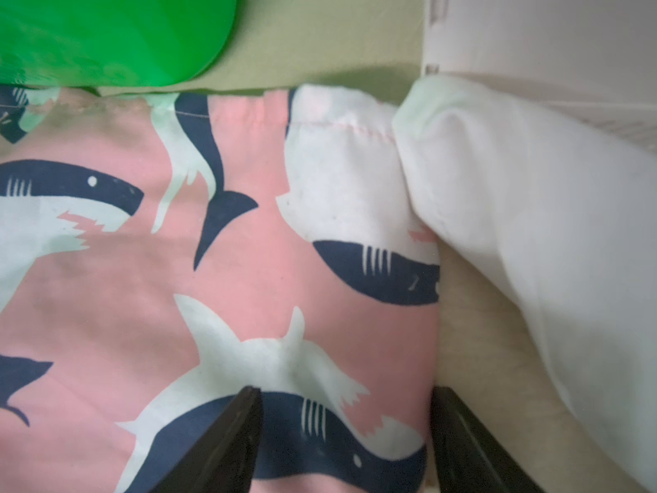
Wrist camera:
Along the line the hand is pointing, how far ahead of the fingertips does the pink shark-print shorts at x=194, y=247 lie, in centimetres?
Around 4.3 centimetres forward.
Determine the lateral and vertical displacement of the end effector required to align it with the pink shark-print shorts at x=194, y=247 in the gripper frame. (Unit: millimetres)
Shift 66 millimetres left and 35 millimetres up.
